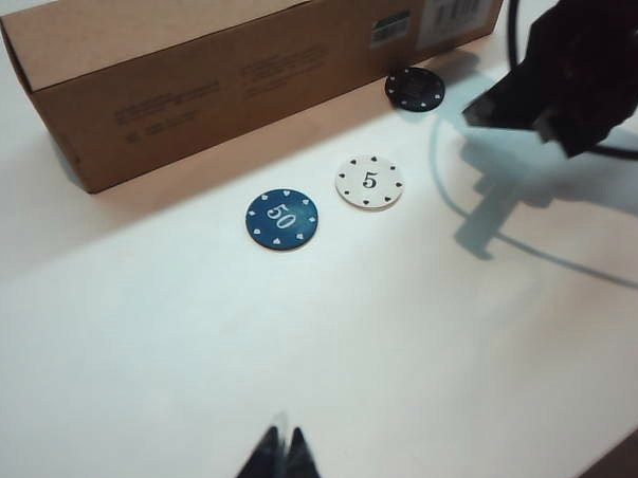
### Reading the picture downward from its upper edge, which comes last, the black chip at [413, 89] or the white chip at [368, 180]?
the white chip

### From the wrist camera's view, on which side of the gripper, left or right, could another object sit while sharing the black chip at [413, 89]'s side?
right

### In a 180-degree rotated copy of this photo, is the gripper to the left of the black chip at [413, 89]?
no

